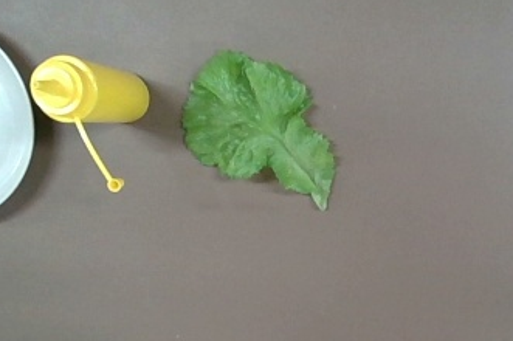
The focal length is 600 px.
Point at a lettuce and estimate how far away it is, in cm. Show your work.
Location: (245, 123)
Endpoints: (188, 99), (329, 147)
Apparent size = √((329 − 188)² + (147 − 99)²) = 149 px
Actual size ≈ 14.0 cm
Distance from the camera = focal length × actual size / apparent size = 600 × 14.0 / 149 = 56.4 cm
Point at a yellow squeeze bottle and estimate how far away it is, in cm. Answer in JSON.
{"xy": [76, 90], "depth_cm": 42.7}
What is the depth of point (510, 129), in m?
0.57
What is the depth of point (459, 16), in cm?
55.1
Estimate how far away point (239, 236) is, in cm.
60.2
